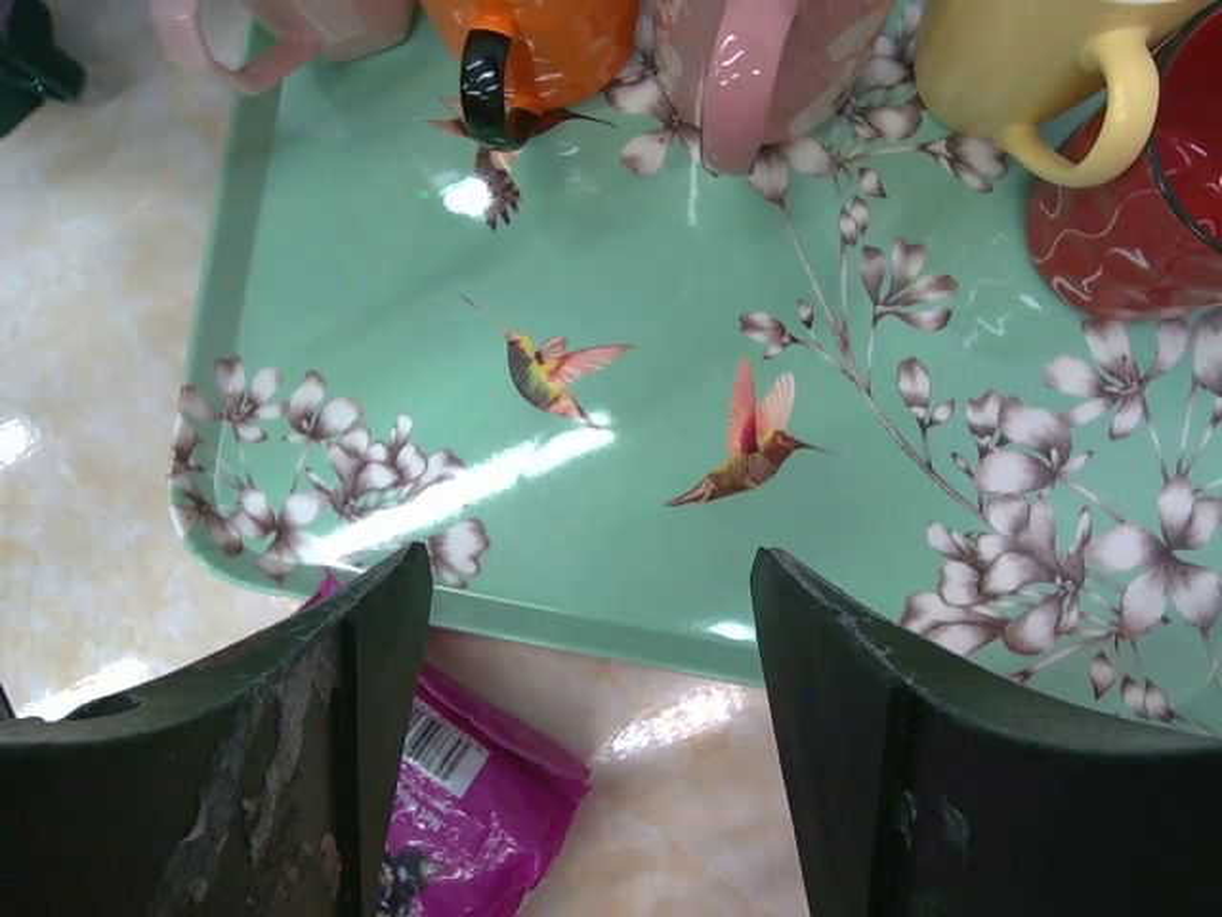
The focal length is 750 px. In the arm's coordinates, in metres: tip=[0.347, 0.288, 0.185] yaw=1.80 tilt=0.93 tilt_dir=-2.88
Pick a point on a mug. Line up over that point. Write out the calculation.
Mug: at (1003, 65)
Going straight down, the gripper lands at: (614, 534)
Offset right in the image ≈ 0.131 m
Offset up in the image ≈ 0.159 m
Image right, in the arm's axes = (cos(yaw), sin(yaw)) = (cos(1.80), sin(1.80)) = (-0.227, 0.974)
Image up, in the arm's axes = (-sin(yaw), cos(yaw)) = (-0.974, -0.227)
Move = offset right × image right + offset up × image up = 0.131 × (-0.227, 0.974) + 0.159 × (-0.974, -0.227) = (-0.185, 0.092) m
Goal = tip + move = (0.347, 0.288) + (-0.185, 0.092) = (0.162, 0.380) m
Length of the move = √((-0.185)² + 0.092²) = 0.207 m
Already lined up (within 0.02 m)? 0.207 ≥ 0.02, so no
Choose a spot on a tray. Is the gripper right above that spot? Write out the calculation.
Tray: at (1012, 497)
Going straight down, the gripper lands at: (614, 534)
Offset right in the image ≈ 0.162 m
Offset up in the image ≈ 0.016 m
Image right, in the arm's axes = (cos(yaw), sin(yaw)) = (cos(1.80), sin(1.80)) = (-0.227, 0.974)
Image up, in the arm's axes = (-sin(yaw), cos(yaw)) = (-0.974, -0.227)
Move = offset right × image right + offset up × image up = 0.162 × (-0.227, 0.974) + 0.016 × (-0.974, -0.227) = (-0.052, 0.154) m
Goal = tip + move = (0.347, 0.288) + (-0.052, 0.154) = (0.295, 0.442) m
Length of the move = √((-0.052)² + 0.154²) = 0.163 m
Lined up (within 0.02 m)? 0.163 ≥ 0.02, so no
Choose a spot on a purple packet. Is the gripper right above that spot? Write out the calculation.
Purple packet: at (489, 791)
Going straight down, the gripper lands at: (614, 534)
Offset right in the image ≈ -0.040 m
Offset up in the image ≈ -0.085 m
Image right, in the arm's axes = (cos(yaw), sin(yaw)) = (cos(1.80), sin(1.80)) = (-0.227, 0.974)
Image up, in the arm's axes = (-sin(yaw), cos(yaw)) = (-0.974, -0.227)
Move = offset right × image right + offset up × image up = -0.040 × (-0.227, 0.974) + (-0.085) × (-0.974, -0.227) = (0.092, -0.020) m
Goal = tip + move = (0.347, 0.288) + (0.092, -0.020) = (0.439, 0.268) m
Length of the move = √(0.092² + (-0.020)²) = 0.094 m
Lined up (within 0.02 m)? 0.094 ≥ 0.02, so no
